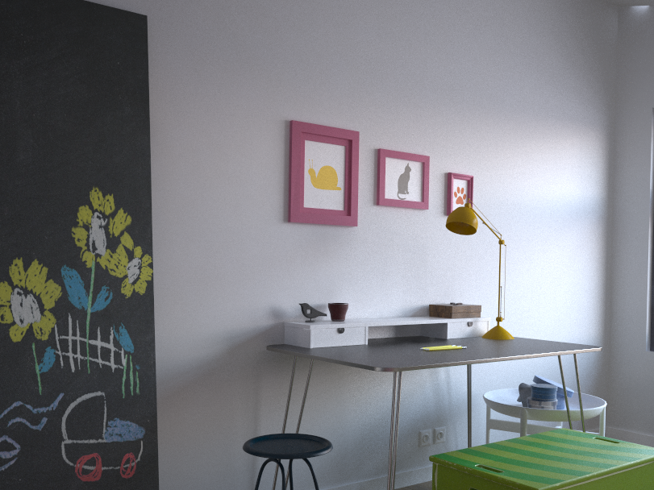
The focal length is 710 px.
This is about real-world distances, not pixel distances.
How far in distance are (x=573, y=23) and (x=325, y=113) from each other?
2.03 metres

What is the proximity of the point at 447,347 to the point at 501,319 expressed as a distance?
648mm

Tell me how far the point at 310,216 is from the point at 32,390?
1.35m

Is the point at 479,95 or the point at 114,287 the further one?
the point at 479,95

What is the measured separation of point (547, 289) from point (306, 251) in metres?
1.75

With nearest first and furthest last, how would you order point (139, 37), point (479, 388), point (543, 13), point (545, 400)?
1. point (139, 37)
2. point (545, 400)
3. point (479, 388)
4. point (543, 13)

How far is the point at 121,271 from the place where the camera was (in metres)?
2.55

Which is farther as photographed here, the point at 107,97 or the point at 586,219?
the point at 586,219

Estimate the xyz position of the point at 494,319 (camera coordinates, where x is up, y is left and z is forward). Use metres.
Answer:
(-0.41, -0.93, 3.92)

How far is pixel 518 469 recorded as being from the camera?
235 cm

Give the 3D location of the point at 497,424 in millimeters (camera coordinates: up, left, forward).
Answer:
(-917, -874, 3579)

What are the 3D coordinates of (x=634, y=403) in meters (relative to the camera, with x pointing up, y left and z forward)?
(-1.01, -1.96, 4.44)

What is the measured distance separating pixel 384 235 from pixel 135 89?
1.35m

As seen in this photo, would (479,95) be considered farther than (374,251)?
Yes

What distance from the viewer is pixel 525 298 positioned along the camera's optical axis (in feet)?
13.4

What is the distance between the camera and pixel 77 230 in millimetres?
2481

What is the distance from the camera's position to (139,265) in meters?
2.59

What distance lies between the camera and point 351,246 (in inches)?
131

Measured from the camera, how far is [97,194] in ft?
8.32

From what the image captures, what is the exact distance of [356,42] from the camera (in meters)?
3.36

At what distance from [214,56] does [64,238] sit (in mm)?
977

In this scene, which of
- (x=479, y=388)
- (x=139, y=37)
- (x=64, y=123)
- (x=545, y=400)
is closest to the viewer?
(x=64, y=123)

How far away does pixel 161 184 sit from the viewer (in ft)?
9.13
